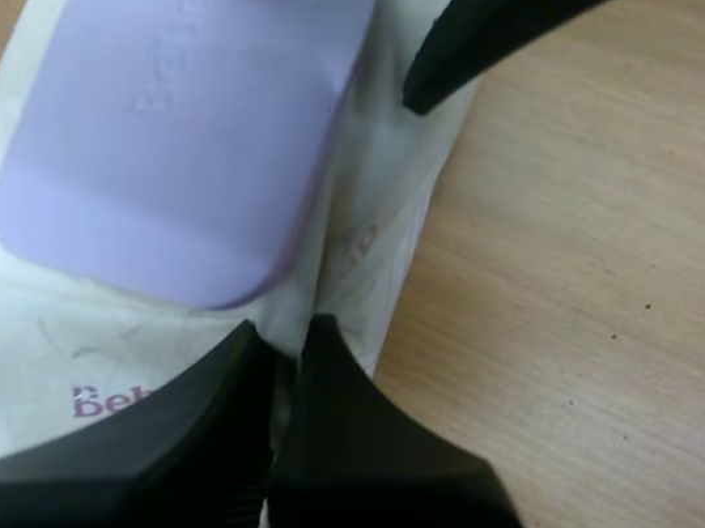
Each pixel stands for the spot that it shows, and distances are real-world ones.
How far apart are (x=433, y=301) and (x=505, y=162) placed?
0.171 ft

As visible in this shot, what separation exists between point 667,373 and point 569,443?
0.03 m

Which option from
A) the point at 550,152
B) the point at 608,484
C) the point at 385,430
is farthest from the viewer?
the point at 550,152

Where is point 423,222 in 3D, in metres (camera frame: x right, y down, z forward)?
(0.022, -0.013, 0.158)

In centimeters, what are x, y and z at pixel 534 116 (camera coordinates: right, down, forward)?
(6.0, -4.9, 16.9)

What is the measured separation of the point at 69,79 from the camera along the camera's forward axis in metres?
0.10

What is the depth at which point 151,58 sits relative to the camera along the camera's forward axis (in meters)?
0.10

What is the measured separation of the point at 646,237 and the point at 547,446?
0.07 metres

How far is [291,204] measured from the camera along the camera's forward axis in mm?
102

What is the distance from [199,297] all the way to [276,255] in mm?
15

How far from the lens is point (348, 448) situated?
0.228ft

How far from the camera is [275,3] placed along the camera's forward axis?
0.314 feet

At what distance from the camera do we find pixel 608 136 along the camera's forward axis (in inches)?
6.50

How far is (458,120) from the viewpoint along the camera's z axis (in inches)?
6.56

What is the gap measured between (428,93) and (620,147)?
10.4cm

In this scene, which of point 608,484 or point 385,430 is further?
point 608,484

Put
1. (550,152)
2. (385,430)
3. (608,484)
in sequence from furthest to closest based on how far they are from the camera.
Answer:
1. (550,152)
2. (608,484)
3. (385,430)

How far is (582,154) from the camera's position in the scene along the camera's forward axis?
0.16 metres

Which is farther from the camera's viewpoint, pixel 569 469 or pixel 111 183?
pixel 569 469

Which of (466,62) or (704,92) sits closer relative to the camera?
(466,62)

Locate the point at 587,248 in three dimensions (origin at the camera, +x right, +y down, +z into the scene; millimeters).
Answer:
(71, -5, 154)

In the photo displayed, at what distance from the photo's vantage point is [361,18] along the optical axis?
0.10 m
